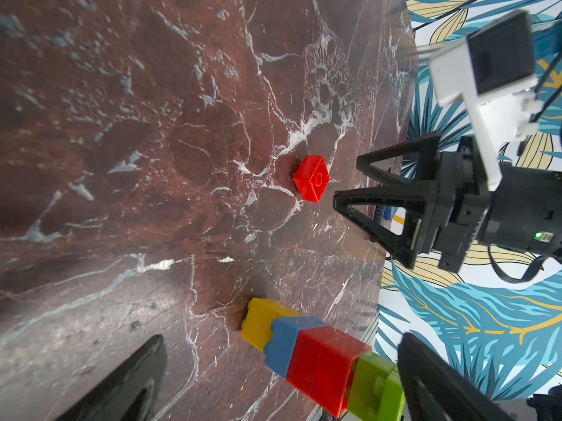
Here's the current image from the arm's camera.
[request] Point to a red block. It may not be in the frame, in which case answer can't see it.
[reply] column 310, row 357
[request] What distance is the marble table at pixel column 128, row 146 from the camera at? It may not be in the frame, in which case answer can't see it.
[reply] ~0.117 m.
